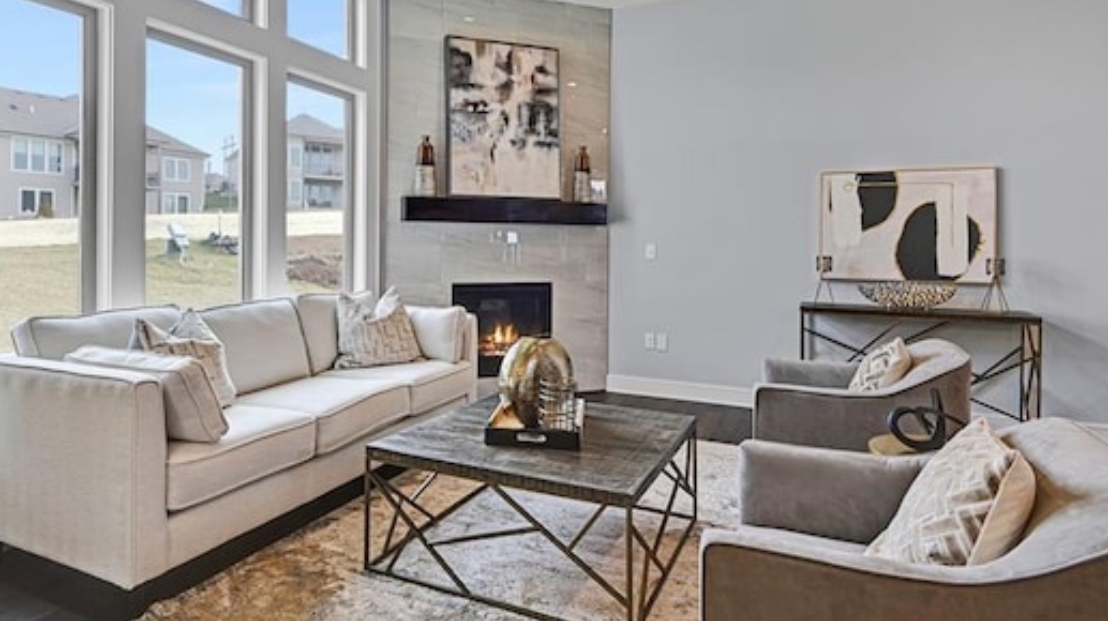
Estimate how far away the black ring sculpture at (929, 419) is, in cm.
199.4
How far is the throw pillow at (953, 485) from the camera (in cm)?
134.4
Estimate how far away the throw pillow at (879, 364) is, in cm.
296.1
